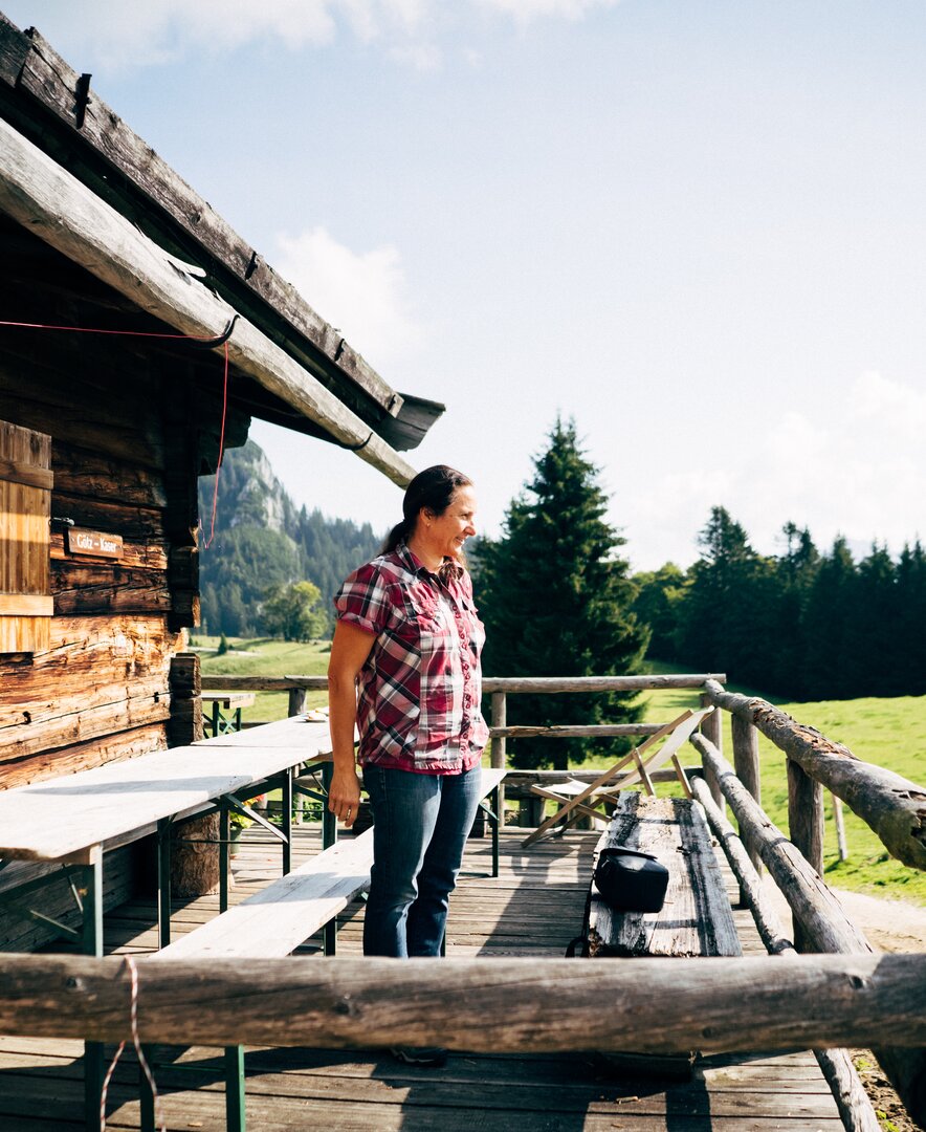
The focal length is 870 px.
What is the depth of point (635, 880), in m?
3.36
